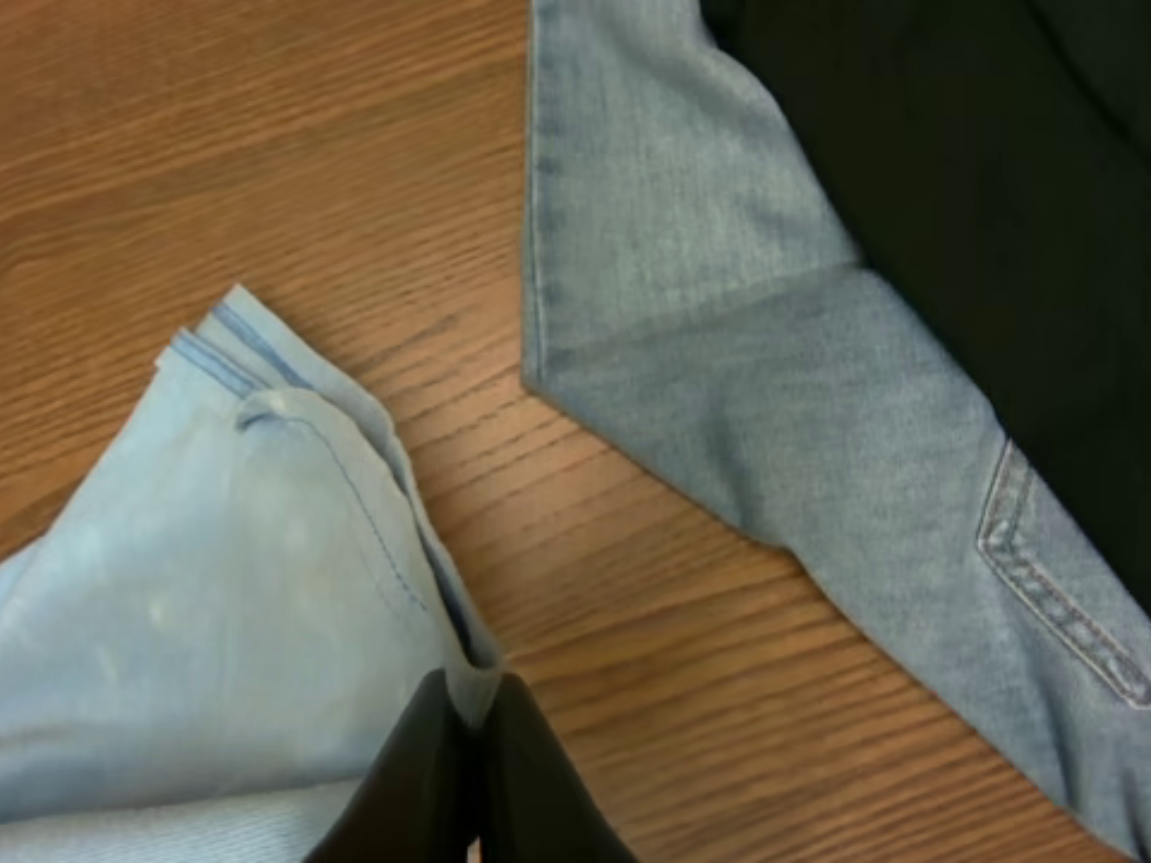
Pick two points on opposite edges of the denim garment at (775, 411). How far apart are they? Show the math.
True size ~ 30.0 cm
Edges: (532, 80), (1066, 807)
Apparent size = sqrt((1066 - 532)**2 + (807 - 80)**2) = 902 px
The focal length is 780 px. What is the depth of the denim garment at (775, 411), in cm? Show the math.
Distance = focal length * true size / apparent size = 780 * 30.0 / 902 = 25.9 cm
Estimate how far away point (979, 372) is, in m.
0.241
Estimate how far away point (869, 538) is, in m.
0.244
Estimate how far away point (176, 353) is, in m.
0.277
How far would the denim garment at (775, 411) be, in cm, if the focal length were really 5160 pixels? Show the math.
Distance = focal length * true size / apparent size = 5160 * 30.0 / 902 = 171.6 cm
